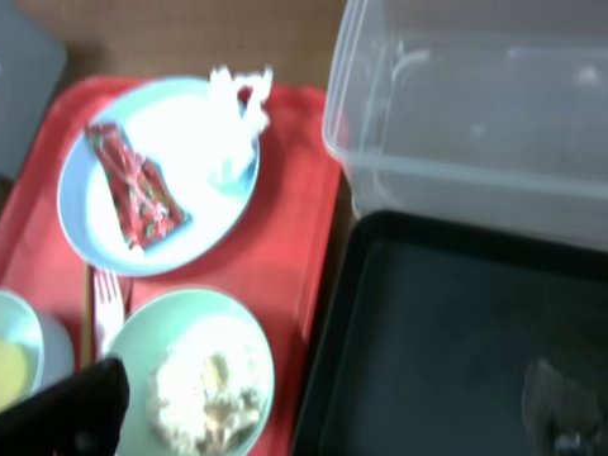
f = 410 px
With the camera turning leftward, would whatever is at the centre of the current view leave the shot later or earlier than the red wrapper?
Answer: Earlier.
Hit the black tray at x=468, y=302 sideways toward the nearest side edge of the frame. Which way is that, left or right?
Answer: Right.
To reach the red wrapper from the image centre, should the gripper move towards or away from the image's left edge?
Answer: Towards.
